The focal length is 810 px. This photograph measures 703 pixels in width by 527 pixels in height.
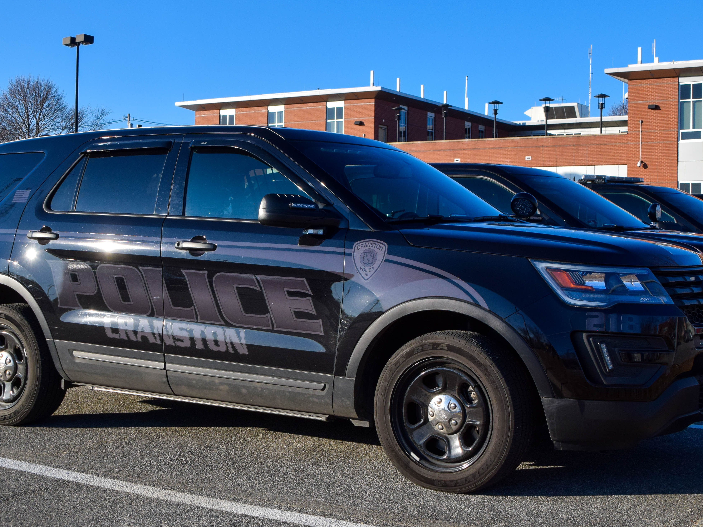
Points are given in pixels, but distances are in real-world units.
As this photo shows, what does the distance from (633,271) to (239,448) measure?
249 centimetres

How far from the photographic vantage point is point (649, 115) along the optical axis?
47647 mm

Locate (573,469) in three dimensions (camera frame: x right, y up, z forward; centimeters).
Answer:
(124, -115, 457)

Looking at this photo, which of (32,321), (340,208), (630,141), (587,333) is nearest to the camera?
(587,333)

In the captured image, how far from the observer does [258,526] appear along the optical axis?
360 centimetres

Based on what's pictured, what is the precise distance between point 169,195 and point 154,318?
2.46 feet

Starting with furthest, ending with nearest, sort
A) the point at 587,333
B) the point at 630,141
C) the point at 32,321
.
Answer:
the point at 630,141 → the point at 32,321 → the point at 587,333

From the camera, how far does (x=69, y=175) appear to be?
5.41 metres

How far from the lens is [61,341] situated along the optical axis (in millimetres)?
5141

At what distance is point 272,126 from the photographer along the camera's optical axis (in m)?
4.90

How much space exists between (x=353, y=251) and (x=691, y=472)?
224 centimetres

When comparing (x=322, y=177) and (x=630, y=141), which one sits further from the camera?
(x=630, y=141)

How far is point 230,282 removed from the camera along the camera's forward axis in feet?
14.9

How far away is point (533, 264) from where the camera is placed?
154 inches

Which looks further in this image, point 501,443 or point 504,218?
point 504,218

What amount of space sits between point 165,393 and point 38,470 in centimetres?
83

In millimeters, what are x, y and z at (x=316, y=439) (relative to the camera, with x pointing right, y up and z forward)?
(-220, -1112, 5141)

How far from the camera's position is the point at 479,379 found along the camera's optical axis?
12.9ft

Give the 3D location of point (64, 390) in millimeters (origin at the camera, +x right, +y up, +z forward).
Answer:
(-1937, -860, 5455)

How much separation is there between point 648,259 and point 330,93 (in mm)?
59724

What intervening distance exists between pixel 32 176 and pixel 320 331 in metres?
2.56

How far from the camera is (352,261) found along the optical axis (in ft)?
14.0
